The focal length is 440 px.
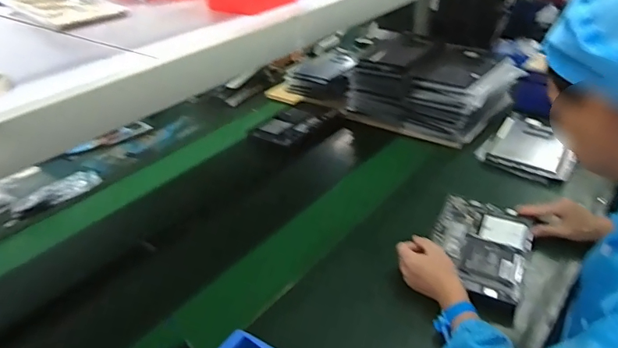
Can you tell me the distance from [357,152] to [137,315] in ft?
2.413

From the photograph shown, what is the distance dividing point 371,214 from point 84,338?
0.625 m

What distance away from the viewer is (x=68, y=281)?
34.30 inches

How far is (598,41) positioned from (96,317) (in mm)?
920

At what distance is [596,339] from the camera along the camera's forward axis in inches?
20.07

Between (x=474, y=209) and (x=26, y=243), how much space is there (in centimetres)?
107.8

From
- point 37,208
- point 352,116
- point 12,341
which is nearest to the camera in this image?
point 12,341

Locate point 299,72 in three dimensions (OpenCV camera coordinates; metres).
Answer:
(-0.035, -0.365, 1.575)

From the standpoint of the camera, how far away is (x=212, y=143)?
1.323 metres

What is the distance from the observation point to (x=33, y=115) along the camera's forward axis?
40.3 centimetres

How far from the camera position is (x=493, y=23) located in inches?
58.40

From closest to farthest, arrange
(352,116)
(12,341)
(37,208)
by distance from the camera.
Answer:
(12,341)
(37,208)
(352,116)

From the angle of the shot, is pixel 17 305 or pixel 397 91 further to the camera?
pixel 397 91

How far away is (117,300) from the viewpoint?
0.865 meters

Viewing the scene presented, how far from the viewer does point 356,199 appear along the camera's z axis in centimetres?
103.3

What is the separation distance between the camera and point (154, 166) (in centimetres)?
126.9

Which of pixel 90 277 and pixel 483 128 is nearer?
pixel 90 277

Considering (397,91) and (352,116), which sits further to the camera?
(352,116)

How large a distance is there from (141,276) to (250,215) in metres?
0.272

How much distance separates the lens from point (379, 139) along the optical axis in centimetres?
133.0

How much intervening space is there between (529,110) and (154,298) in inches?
43.71

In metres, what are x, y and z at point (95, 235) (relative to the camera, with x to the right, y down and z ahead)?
(-0.455, 0.131, 0.936)

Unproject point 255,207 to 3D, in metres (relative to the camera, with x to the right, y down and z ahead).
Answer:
(-0.127, 0.079, 1.043)
